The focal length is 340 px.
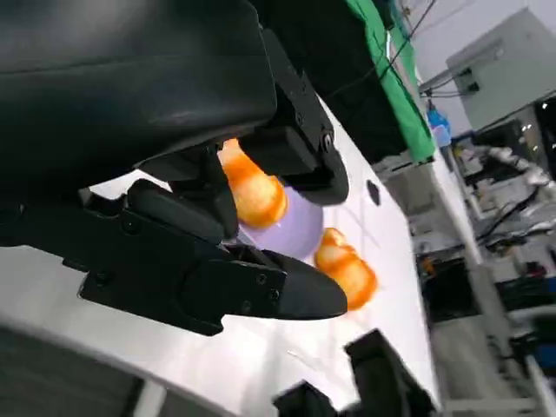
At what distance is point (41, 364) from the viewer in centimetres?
65.6

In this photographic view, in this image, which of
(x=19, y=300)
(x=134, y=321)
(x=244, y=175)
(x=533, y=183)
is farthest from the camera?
(x=533, y=183)

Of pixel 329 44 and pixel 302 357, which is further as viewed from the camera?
pixel 329 44

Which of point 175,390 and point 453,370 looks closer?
point 175,390

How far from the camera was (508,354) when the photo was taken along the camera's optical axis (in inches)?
135.21

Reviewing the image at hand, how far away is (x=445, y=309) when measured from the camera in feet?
7.245

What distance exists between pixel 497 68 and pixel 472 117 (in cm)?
22.3

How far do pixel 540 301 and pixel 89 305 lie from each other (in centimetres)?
492.9

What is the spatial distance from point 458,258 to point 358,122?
1.754m

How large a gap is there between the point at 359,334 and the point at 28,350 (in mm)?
636

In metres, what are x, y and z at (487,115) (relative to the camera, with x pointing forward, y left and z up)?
(1.202, -0.728, 0.334)

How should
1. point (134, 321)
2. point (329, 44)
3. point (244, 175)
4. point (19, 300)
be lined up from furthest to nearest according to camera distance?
point (329, 44), point (244, 175), point (134, 321), point (19, 300)

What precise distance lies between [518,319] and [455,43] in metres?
3.516

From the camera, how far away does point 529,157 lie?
210.4cm

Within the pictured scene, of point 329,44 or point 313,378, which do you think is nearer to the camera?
point 313,378

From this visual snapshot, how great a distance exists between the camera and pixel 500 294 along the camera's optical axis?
415.9cm

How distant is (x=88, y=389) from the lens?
0.702m

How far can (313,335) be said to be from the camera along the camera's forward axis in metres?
0.355

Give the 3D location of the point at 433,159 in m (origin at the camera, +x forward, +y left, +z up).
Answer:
(0.995, -0.441, 0.148)

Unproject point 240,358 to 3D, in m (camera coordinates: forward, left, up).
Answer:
(0.267, 0.033, -0.117)

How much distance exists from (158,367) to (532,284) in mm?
4923

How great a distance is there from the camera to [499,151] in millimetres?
1909

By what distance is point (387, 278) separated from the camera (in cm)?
59.5
